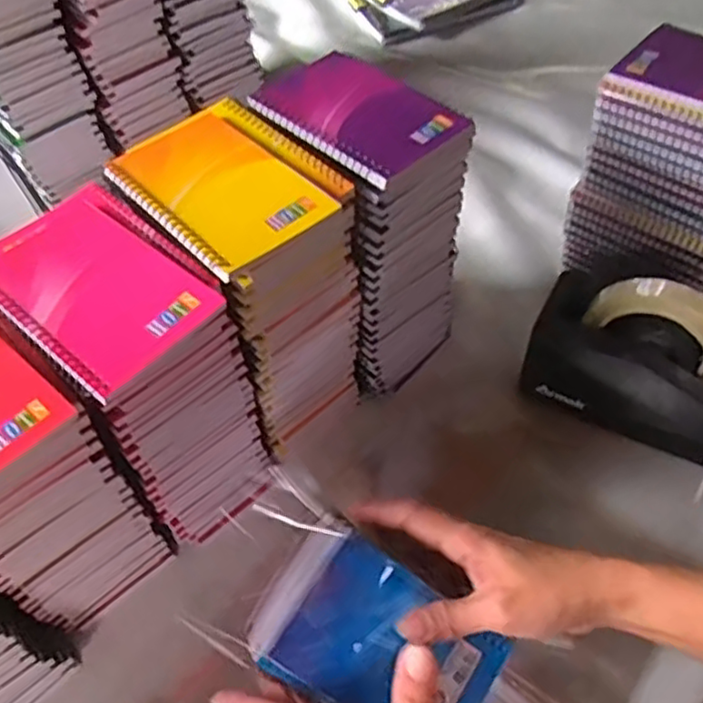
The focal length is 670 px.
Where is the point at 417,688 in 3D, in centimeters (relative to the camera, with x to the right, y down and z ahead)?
(3.0, 15.5, 31.0)

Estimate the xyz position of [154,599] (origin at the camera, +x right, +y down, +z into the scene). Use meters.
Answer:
(-0.143, 0.180, 0.489)

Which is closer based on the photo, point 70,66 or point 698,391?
point 698,391

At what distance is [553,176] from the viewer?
739 mm

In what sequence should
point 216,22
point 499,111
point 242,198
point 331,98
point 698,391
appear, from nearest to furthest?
1. point 242,198
2. point 331,98
3. point 698,391
4. point 216,22
5. point 499,111

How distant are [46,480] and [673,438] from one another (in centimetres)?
45.0

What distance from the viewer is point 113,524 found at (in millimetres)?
427

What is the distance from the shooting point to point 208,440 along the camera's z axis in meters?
0.457

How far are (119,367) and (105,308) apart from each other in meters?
0.043

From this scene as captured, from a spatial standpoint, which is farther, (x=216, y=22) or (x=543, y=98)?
(x=543, y=98)

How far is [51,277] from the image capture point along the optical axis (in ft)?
1.236

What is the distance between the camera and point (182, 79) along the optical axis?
731mm

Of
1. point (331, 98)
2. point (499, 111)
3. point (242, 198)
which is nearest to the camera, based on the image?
point (242, 198)

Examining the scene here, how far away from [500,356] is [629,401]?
0.117m

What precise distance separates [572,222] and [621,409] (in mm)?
178

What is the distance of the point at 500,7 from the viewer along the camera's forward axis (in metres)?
0.956

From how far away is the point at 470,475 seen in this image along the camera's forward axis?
56.5 cm

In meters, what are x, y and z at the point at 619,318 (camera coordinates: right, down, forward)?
(0.201, -0.025, 0.505)

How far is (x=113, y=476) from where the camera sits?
393 millimetres

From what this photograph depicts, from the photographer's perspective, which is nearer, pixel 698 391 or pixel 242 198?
pixel 242 198

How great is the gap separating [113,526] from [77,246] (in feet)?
0.579

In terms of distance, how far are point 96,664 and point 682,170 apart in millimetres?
546

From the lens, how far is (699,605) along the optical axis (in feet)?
1.139
